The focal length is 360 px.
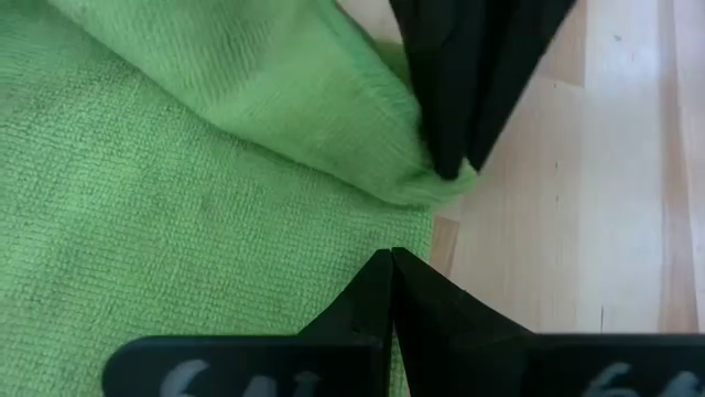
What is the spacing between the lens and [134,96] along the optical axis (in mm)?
120

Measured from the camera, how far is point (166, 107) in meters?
0.121

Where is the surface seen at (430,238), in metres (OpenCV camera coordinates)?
(0.025, 0.012, 0.118)

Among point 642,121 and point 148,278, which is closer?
point 148,278

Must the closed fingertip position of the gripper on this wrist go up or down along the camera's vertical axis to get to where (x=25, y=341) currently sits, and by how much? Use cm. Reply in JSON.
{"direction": "down", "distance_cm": 1.8}

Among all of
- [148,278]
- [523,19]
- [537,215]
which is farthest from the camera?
[537,215]

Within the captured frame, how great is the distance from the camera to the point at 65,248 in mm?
103

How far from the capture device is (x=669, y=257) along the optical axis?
0.418 ft

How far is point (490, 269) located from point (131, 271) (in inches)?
4.41

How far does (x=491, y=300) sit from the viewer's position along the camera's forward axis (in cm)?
11.5

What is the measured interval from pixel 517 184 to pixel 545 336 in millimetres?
106

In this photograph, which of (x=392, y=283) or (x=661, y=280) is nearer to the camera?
(x=392, y=283)

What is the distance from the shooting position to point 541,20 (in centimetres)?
8.3

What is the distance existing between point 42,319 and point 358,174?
0.320ft

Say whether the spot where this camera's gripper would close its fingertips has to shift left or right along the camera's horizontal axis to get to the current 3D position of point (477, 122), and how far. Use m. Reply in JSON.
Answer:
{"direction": "right", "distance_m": 0.023}

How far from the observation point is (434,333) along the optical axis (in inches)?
2.53

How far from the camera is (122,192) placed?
0.365 feet

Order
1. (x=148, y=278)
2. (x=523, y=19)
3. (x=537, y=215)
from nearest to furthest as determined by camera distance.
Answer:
(x=523, y=19) < (x=148, y=278) < (x=537, y=215)

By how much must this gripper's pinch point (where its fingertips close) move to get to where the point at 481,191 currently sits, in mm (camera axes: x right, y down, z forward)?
(35, -23, 19)

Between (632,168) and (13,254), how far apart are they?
0.212 meters

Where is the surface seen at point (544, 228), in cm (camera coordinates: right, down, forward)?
(6.7, 1.0, 12.6)

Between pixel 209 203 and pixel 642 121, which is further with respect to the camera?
pixel 642 121

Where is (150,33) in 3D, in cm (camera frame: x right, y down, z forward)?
(-6.2, -5.1, 10.7)

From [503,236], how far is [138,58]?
133mm

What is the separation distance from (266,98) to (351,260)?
2.26 inches

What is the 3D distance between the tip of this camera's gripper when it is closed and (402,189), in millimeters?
24

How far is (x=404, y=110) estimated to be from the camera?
108 millimetres
